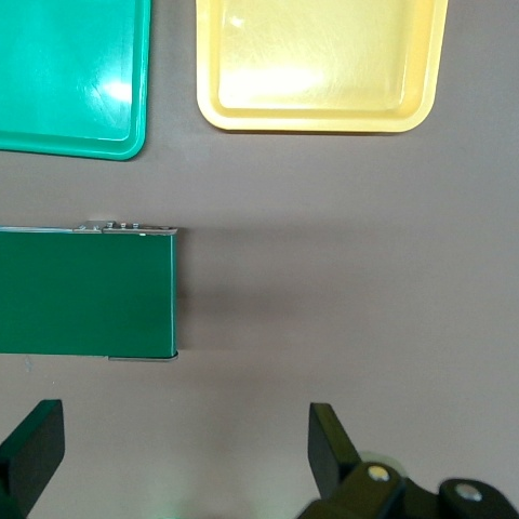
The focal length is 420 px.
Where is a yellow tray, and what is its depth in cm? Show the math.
Pixel: (288, 65)
Edge pixels: (197, 65), (438, 65)
Apparent span = 438 − 197 = 241 px
Real span ≈ 26.5 cm
Distance from the camera = focal length × real span ÷ apparent span = 420 × 26.5 ÷ 241 = 46.2 cm
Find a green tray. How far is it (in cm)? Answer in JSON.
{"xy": [43, 76], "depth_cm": 48.5}
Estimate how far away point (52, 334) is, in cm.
49.1
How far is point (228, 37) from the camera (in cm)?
47.2
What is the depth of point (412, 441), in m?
0.605
